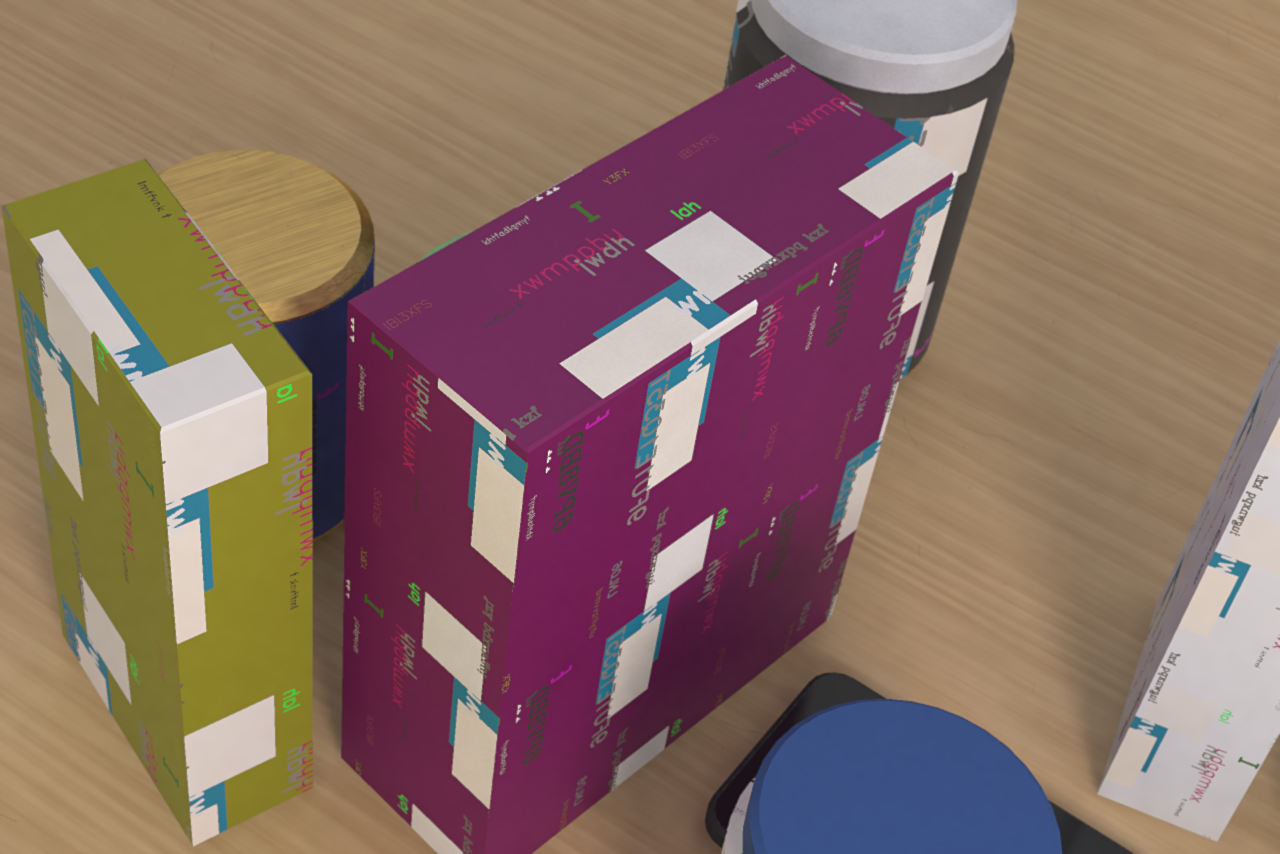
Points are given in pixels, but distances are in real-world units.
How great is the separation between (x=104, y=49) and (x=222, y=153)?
0.743ft

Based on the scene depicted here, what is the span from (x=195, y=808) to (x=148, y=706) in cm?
3.2

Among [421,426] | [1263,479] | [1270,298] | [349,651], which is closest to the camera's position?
[421,426]

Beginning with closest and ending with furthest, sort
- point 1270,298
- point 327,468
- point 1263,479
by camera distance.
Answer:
point 1263,479, point 327,468, point 1270,298

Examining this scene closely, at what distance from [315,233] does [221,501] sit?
0.14 meters

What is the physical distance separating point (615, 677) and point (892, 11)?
0.23m

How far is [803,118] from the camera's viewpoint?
1.819 ft

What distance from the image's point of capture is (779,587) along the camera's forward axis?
0.63 meters

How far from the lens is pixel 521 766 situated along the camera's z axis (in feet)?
1.87

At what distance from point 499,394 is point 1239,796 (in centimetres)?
27.9

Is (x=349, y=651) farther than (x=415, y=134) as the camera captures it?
No

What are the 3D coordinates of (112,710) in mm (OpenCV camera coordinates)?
(-154, 83, 626)

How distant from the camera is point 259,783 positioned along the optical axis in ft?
1.97

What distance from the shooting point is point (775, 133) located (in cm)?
54.9

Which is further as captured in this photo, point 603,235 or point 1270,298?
point 1270,298

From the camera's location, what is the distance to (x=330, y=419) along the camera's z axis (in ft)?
2.11

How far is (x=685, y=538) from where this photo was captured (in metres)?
0.56

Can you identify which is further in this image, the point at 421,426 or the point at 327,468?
the point at 327,468

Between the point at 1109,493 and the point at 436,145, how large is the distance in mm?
286

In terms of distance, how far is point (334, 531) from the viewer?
68.7 cm

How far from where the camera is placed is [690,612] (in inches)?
23.33

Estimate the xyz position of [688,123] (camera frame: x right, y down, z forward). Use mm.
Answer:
(12, -78, 548)

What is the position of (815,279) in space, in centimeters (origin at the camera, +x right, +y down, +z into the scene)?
(4.3, -3.6, 52.2)
